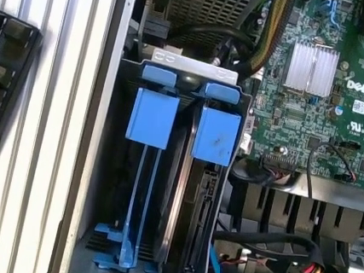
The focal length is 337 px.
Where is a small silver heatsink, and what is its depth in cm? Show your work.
Pixel: (312, 69)
Opposite edges: (305, 93), (318, 45)
Apparent size = sqrt((318 - 305)**2 + (93 - 45)**2) = 50 px
Physical size ~ 4.5 cm
Depth = focal length * physical size / apparent size = 337 * 4.5 / 50 = 30.3 cm
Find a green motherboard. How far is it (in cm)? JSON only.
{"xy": [345, 92], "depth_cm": 32.1}
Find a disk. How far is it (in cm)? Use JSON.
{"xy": [196, 218], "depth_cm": 18.0}
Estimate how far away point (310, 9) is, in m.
0.312
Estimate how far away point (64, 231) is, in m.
0.154
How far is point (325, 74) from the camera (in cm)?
30.6
